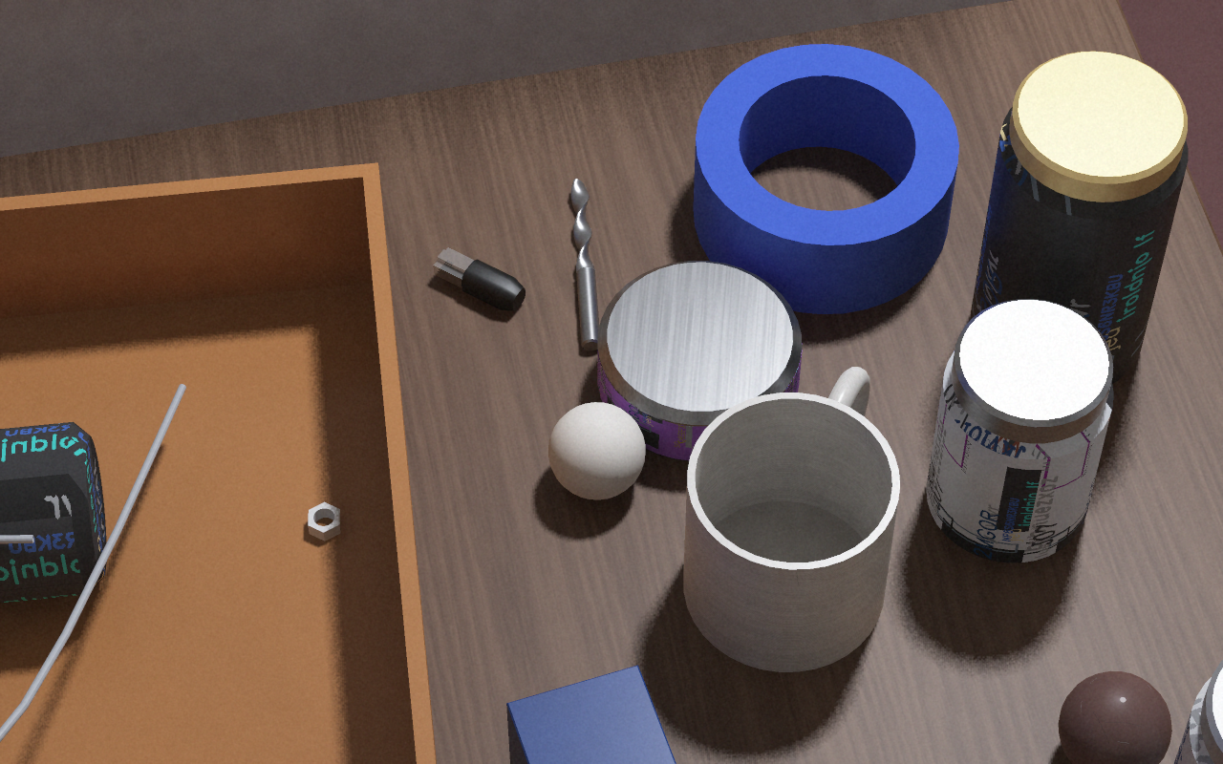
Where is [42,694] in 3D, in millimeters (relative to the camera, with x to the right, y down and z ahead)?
(-223, 123, 1140)

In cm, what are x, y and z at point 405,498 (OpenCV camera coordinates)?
(-7.9, 4.4, 110.8)

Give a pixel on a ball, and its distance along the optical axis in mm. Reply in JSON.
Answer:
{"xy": [596, 451], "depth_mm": 1167}

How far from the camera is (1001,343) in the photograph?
111.8cm

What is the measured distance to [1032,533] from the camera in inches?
45.44

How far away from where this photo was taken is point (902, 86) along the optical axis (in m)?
1.264

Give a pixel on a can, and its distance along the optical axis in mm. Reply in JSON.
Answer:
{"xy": [694, 350], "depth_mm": 1198}

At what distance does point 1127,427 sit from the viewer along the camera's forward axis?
121.7cm

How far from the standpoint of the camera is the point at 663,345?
47.21 inches

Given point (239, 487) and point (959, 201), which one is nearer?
point (239, 487)

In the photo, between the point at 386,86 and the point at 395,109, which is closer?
the point at 395,109

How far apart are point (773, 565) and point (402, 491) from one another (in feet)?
0.475

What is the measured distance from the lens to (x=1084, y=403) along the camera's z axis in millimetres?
1102

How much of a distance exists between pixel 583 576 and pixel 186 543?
0.531 feet

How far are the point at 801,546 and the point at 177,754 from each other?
26.3cm

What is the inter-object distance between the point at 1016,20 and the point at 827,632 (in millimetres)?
362

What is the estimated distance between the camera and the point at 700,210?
125.7 cm

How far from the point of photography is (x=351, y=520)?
3.895 feet

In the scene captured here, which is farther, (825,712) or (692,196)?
(692,196)
